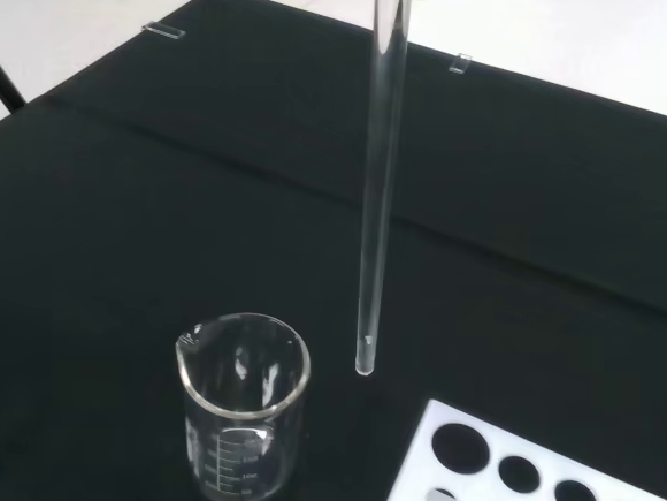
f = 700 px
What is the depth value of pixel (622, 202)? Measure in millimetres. 677
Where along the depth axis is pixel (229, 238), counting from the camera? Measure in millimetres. 581
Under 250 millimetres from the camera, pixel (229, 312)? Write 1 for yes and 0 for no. 0
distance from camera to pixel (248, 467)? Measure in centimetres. 38
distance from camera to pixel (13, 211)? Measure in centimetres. 58
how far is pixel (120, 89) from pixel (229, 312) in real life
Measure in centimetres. 33
